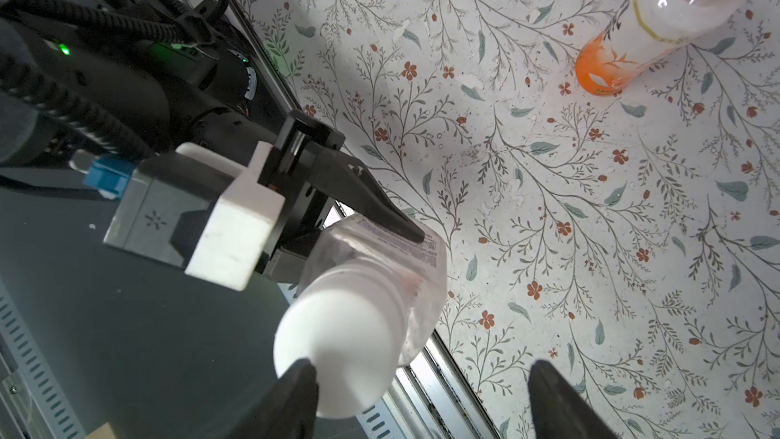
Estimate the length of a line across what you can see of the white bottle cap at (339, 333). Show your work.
Real span ≈ 3.7 cm
Edges: (300, 294), (390, 383)
Span in the image = √((390 - 300)² + (383 - 294)²) = 127 px
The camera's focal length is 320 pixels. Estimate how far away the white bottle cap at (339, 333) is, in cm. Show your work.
Depth = focal length · real span / span in the image = 320 · 3.7 / 127 = 9.3 cm
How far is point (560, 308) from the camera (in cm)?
36.2
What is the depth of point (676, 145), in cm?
34.8
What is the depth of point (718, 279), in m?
0.344
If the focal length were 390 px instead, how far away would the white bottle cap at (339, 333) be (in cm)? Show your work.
Depth = focal length · real span / span in the image = 390 · 3.7 / 127 = 11.4 cm
